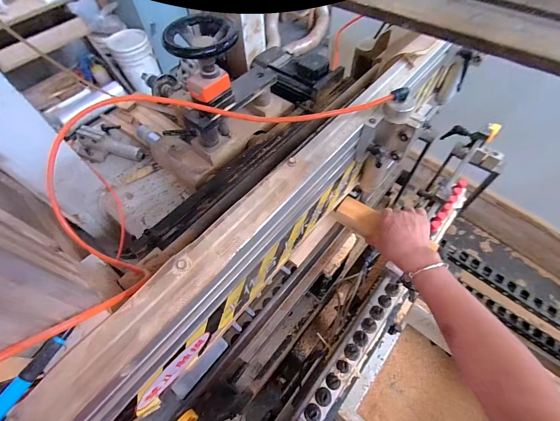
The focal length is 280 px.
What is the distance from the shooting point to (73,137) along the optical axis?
2.619ft

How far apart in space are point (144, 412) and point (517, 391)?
15.52 inches

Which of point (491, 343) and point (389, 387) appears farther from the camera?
point (389, 387)

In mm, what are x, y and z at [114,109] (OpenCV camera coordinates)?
(-552, -336, 916)

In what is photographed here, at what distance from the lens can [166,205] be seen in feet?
2.404

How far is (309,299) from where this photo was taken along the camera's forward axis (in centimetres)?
90.6

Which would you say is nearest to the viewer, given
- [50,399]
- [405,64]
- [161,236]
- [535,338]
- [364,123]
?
[50,399]

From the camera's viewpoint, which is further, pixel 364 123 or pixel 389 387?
pixel 389 387

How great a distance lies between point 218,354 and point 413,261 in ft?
1.097

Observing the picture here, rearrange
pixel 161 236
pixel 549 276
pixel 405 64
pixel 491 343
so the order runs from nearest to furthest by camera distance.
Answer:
pixel 491 343
pixel 405 64
pixel 161 236
pixel 549 276

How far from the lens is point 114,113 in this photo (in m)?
0.901

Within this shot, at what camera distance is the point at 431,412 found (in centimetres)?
112.9

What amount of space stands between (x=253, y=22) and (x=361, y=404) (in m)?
1.462

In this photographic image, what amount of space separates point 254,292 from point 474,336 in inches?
10.82

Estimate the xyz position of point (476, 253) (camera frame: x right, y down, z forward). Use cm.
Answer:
(106.4, 23.0, 149.7)

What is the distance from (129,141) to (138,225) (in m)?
0.309

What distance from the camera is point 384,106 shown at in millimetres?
388

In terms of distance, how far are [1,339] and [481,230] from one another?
1.812 metres

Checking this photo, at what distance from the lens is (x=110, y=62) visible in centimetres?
227.5

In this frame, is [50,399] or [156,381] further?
[156,381]

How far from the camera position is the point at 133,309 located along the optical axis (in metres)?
0.244

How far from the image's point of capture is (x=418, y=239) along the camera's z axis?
1.396 ft

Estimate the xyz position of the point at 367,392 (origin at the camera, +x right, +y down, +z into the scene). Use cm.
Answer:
(36.1, 75.2, 114.0)
